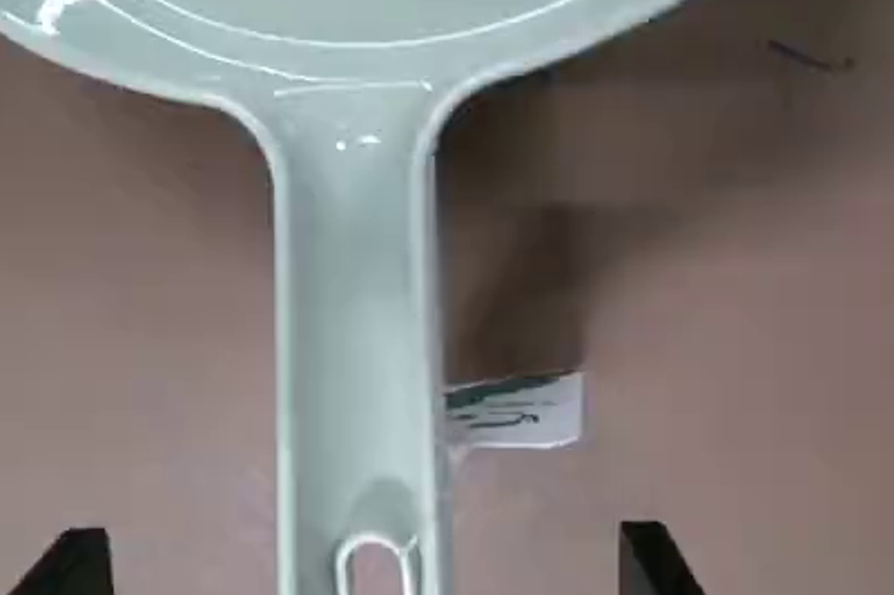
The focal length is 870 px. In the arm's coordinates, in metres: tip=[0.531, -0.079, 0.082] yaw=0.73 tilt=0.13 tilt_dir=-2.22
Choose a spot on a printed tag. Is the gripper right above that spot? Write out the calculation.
Printed tag: at (513, 413)
Spot straight below the gripper: (372, 542)
Offset right in the image ≈ 0.023 m
Offset up in the image ≈ -0.002 m
Image right, in the arm's axes = (cos(yaw), sin(yaw)) = (cos(0.73), sin(0.73)) = (0.745, 0.667)
Image up, in the arm's axes = (-sin(yaw), cos(yaw)) = (-0.667, 0.745)
Move = offset right * image right + offset up * image up = 0.023 * (0.745, 0.667) + (-0.002) * (-0.667, 0.745) = (0.018, 0.014) m
Goal = tip + move = (0.531, -0.079) + (0.018, 0.014) = (0.549, -0.065) m
Distance to move = sqrt(0.018^2 + 0.014^2) = 0.023 m
Lined up (within 0.02 m)? 0.023 >= 0.02, so no
